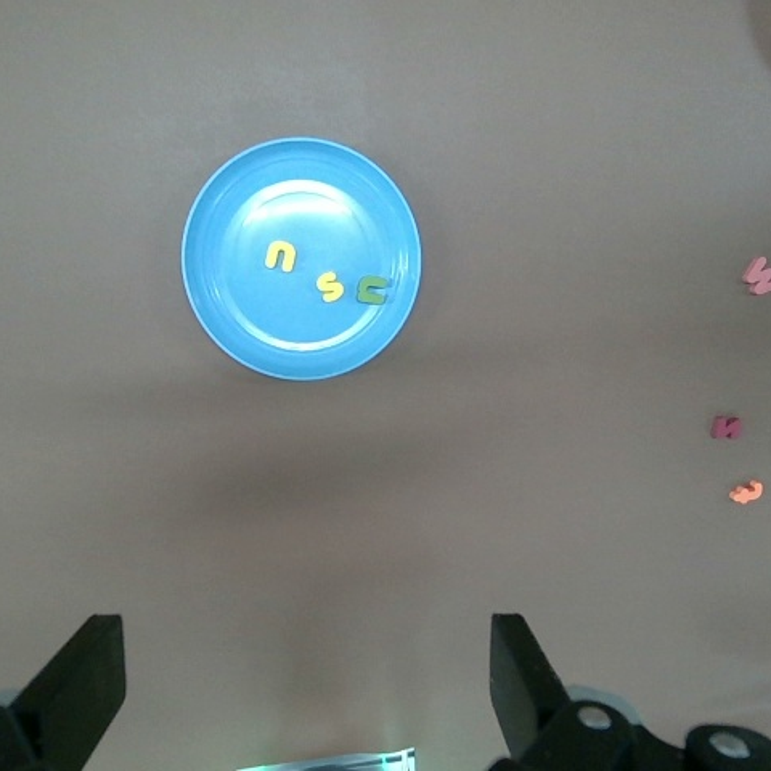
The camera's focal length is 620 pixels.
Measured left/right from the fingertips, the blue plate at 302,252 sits 3.0 cm left.
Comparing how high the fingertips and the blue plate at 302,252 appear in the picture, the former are lower.
